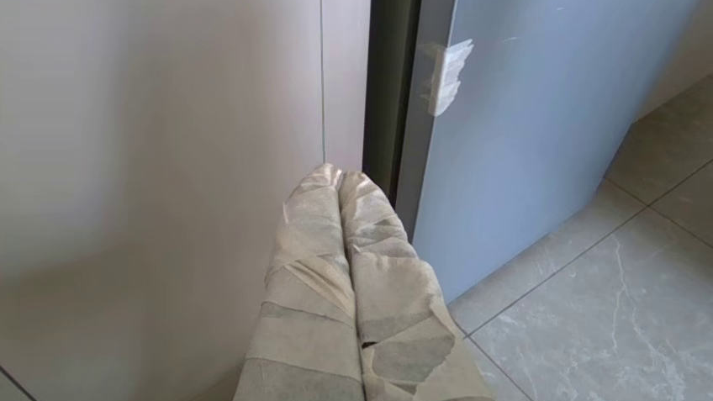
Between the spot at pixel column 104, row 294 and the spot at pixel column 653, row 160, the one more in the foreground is the spot at pixel column 104, row 294.
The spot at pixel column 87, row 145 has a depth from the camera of 47.3 centimetres.
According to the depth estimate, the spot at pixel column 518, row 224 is 112.6 centimetres from the camera.
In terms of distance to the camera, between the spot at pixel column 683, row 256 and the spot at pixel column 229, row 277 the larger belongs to the spot at pixel column 683, row 256.
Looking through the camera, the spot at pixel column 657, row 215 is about 139.1 centimetres away.
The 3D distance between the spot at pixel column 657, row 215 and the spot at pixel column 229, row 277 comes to 109.2 centimetres.
